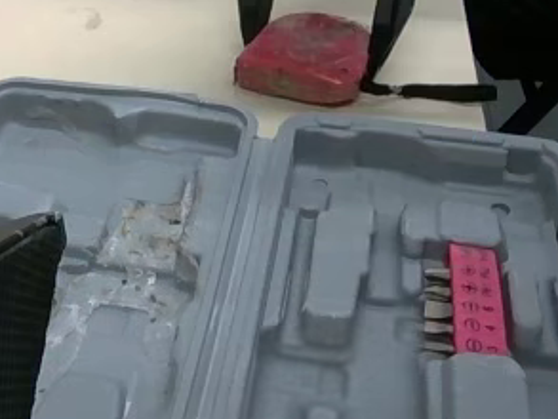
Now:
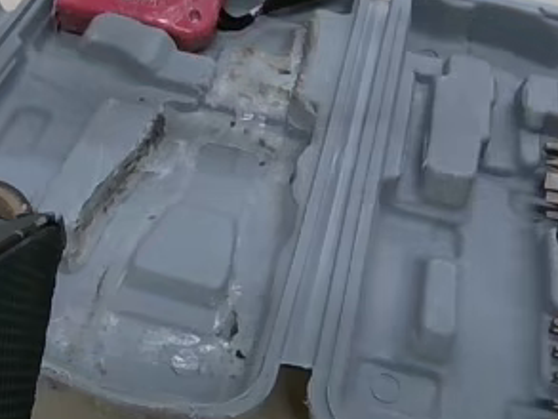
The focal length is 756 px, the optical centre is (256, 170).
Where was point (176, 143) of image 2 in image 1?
[68, 309]
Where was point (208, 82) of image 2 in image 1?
[98, 243]
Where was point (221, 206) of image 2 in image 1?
[110, 372]
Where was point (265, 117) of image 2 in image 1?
[155, 271]
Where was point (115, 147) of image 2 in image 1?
hidden
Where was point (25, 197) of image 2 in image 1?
out of view
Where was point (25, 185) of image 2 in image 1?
out of view
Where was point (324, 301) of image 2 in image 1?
out of view
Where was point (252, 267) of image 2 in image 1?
out of view
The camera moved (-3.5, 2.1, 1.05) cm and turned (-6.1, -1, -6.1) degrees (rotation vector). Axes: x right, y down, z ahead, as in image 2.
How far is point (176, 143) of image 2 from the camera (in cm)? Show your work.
In image 1: (68, 309)
Lens distortion: small
With the camera's turn undone = (68, 309) rotated by (6.1, 1, 6.1) degrees = (75, 207)
Shift in x = 75 - 176 = -101 px
Pixels from centre = 75 - 256 = -181 px
Depth = (focal length * move right - pixels from centre * move ahead) / shift = (756 * (-3.5) - (-181) * 1.05) / (-101) = (-2646 - (-190.05)) / (-101) = -2455.95 / (-101) = 24.3 cm
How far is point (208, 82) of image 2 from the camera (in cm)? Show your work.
In image 1: (98, 243)
Lens distortion: small
With the camera's turn undone = (98, 243) rotated by (6.1, 1, 6.1) degrees = (110, 146)
Shift in x = 110 - 208 = -98 px
Pixels from centre = 110 - 256 = -146 px
Depth = (focal length * move right - pixels from centre * move ahead) / shift = (756 * (-3.5) - (-146) * 1.05) / (-98) = (-2646 - (-153.3)) / (-98) = -2492.7 / (-98) = 25.4 cm
